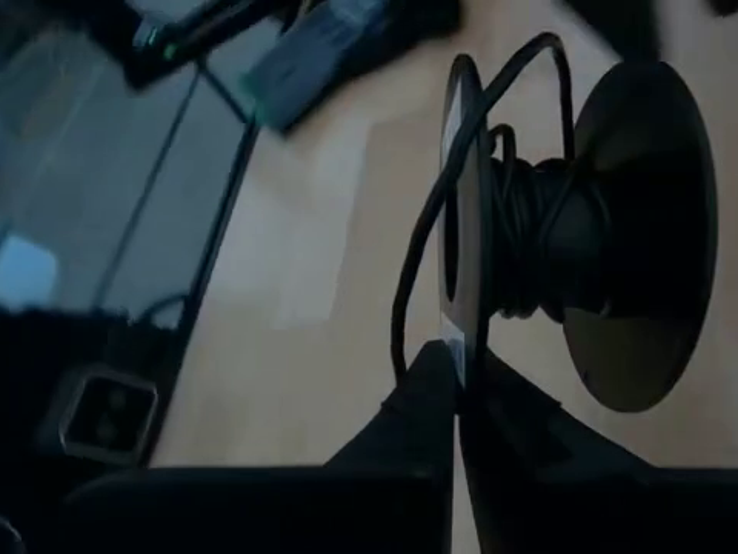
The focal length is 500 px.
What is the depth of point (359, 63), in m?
0.35
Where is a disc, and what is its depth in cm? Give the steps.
Pixel: (643, 140)
Opposite edges: (630, 412), (654, 62)
Span in pixels = √((654 - 630)² + (412 - 62)²) = 351 px
True span ≈ 7.0 cm
Depth = focal length · true span / span in pixels = 500 · 7.0 / 351 = 10.0 cm
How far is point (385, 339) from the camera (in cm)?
24.0
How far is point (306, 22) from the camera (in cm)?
38.2
